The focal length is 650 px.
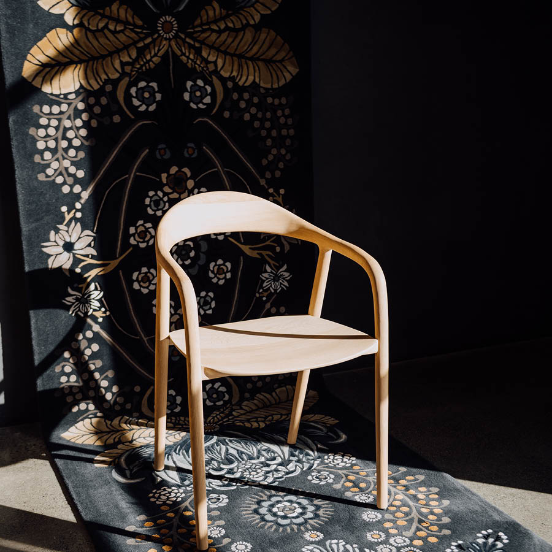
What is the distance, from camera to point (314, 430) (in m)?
2.00

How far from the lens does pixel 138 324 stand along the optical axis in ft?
6.72

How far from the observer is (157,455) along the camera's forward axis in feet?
5.84

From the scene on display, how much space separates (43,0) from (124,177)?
1.73 feet

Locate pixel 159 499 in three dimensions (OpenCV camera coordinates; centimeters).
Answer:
(-30, 57, 164)

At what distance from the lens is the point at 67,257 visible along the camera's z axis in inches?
76.2

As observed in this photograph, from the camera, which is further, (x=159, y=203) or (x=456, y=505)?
(x=159, y=203)

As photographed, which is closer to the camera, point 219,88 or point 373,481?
point 373,481

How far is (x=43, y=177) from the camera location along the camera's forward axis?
187cm

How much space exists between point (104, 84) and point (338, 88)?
2.68 ft

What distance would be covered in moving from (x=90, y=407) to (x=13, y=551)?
0.61 metres

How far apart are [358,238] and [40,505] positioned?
1.38m

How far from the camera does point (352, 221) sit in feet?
7.81

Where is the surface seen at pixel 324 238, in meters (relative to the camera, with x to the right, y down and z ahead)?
(0.13, -0.10, 1.72)

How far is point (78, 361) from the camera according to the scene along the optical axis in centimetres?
199

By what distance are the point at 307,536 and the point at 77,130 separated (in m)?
1.27

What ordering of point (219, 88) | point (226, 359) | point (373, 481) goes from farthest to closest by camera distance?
point (219, 88) > point (373, 481) > point (226, 359)

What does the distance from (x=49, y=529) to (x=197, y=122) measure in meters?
1.21

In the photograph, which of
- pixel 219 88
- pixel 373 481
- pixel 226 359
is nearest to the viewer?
pixel 226 359

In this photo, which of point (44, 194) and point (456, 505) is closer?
point (456, 505)

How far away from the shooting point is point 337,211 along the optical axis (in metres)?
2.35

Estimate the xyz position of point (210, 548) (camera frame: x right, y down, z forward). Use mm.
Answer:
(-146, 609, 1447)

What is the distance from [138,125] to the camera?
1.95 m
